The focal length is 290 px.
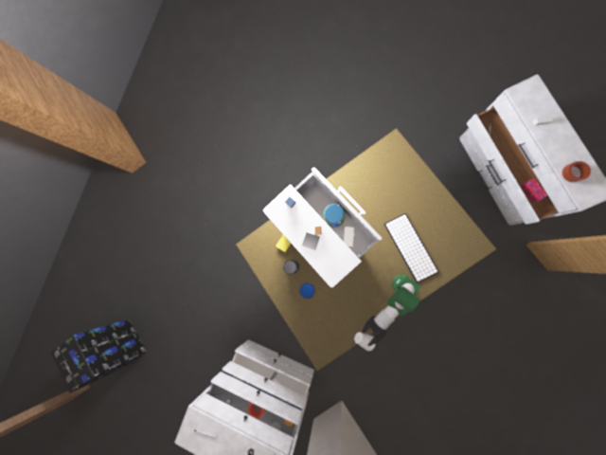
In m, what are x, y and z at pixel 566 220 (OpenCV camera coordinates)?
(1.955, -0.053, 2.124)

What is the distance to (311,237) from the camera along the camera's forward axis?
1159 millimetres

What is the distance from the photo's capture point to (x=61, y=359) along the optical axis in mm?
2003

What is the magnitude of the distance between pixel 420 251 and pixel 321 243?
0.670 m

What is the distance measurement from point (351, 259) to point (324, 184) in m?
0.337

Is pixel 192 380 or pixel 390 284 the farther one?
pixel 192 380

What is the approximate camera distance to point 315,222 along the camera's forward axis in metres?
1.172

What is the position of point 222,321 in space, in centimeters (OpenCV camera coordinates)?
(-68.3, 79.5, 241.6)

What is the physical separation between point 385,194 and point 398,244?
28.3 centimetres

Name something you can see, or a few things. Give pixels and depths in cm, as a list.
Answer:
- tile (311, 241): 115.7 cm
- jar (334, 215): 118.7 cm
- keyboard (411, 248): 153.8 cm

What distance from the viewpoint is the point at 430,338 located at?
217.1cm

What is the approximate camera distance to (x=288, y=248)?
1.647m

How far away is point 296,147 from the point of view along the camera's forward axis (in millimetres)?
2486

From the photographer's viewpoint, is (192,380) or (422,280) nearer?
(422,280)

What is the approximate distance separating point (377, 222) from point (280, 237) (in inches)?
21.83

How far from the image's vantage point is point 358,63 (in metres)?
2.486

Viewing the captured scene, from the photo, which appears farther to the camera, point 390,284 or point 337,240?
point 390,284

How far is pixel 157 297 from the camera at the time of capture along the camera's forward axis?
2.523 m
